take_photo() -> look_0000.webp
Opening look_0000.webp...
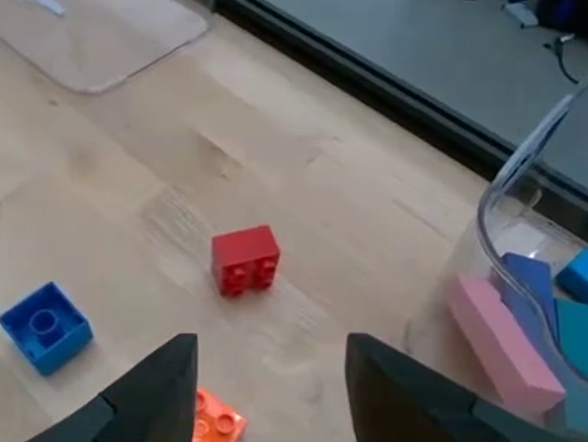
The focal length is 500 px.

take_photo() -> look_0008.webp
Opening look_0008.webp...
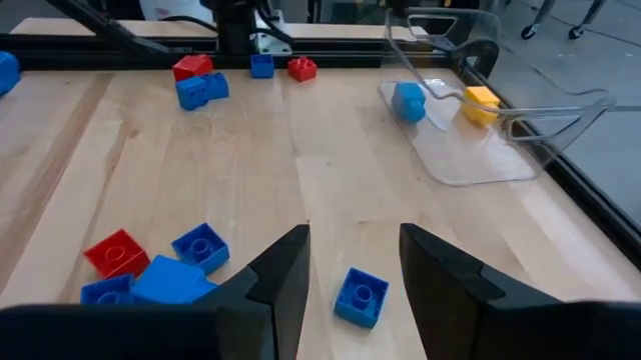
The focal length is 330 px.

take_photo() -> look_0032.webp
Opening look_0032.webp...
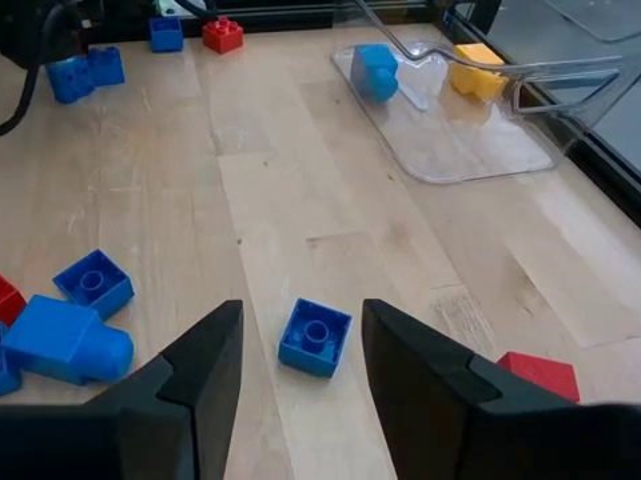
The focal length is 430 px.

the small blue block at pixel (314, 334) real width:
3.3 cm
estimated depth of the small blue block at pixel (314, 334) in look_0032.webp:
24.2 cm
